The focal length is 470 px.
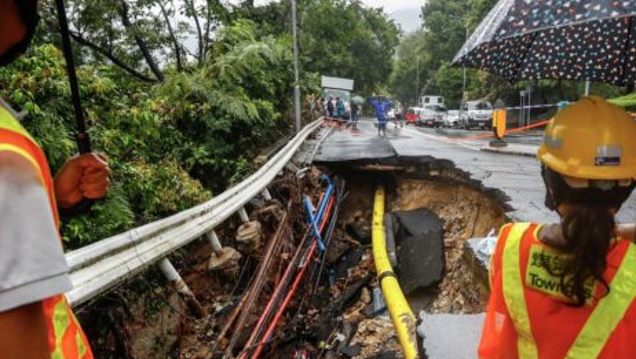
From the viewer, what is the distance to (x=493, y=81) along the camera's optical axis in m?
33.9

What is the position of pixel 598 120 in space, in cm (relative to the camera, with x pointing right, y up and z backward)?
(87, 18, -137)

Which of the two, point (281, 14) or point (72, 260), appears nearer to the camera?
point (72, 260)

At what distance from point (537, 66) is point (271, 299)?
4.71 meters

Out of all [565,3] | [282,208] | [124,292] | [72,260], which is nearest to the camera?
[565,3]

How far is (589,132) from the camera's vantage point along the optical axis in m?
1.34

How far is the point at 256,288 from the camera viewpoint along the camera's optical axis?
6.32 m

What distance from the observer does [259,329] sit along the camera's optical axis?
592cm

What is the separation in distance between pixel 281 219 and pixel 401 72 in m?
65.4

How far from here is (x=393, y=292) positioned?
5.84m

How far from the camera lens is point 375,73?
4592 centimetres

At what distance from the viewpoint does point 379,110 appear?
1952 centimetres

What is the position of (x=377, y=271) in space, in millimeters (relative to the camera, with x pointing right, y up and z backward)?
(990, -1491, -7483)

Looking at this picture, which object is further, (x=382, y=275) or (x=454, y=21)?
(x=454, y=21)

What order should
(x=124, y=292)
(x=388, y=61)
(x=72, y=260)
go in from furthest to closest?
1. (x=388, y=61)
2. (x=124, y=292)
3. (x=72, y=260)

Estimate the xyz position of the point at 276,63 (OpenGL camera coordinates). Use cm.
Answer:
(-116, 337, -1404)

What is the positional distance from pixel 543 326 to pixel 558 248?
25cm

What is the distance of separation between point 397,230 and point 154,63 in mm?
10535

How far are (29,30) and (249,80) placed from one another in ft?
41.4

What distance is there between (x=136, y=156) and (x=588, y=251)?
6352 millimetres

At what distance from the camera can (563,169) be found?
53.0 inches

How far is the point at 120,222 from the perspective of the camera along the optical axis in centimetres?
490

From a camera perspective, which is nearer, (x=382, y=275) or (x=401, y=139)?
(x=382, y=275)
